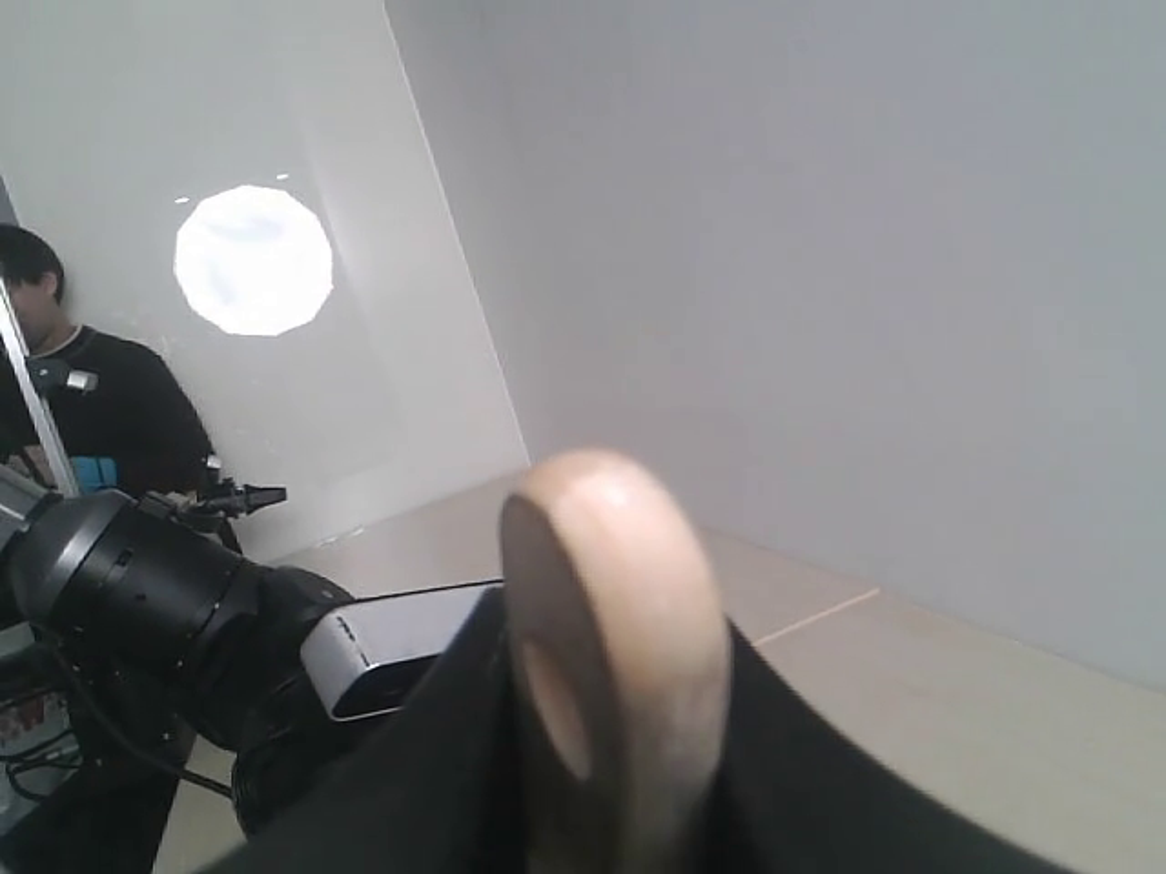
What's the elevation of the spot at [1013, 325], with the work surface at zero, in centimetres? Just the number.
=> 25.6
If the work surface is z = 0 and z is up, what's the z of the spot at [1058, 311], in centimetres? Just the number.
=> 26.2
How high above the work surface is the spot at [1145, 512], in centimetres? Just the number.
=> 13.1
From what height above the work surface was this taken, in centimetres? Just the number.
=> 36.8
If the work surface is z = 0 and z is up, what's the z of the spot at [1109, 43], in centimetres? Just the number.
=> 40.8
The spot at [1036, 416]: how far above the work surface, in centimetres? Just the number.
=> 19.0
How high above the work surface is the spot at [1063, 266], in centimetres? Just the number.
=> 29.1
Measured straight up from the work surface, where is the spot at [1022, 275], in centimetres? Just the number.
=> 28.9
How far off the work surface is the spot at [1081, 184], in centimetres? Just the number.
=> 33.8
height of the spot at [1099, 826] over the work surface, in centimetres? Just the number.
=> 0.0
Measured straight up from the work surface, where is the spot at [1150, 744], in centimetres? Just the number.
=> 0.0
